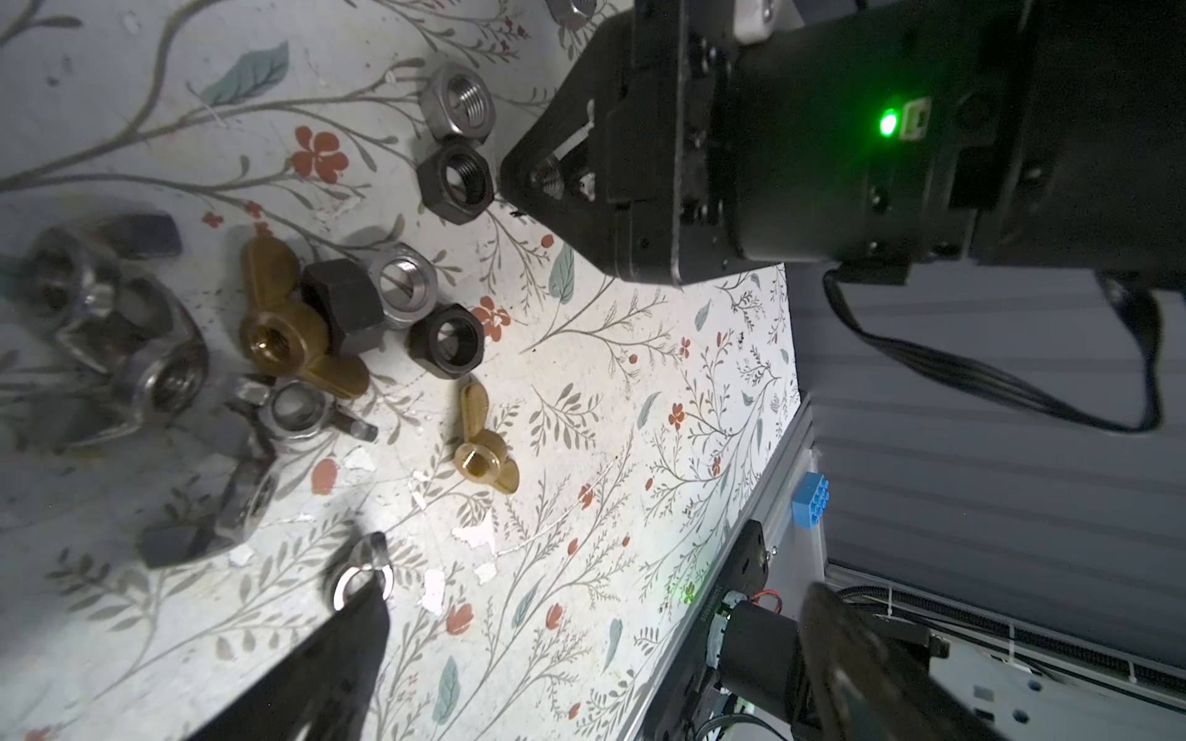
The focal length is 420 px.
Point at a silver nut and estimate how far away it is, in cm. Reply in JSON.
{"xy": [454, 96], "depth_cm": 15.3}
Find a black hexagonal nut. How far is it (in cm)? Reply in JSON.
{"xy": [340, 291], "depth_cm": 11.4}
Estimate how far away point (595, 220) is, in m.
0.137
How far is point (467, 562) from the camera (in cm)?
17.3
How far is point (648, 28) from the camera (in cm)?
9.8
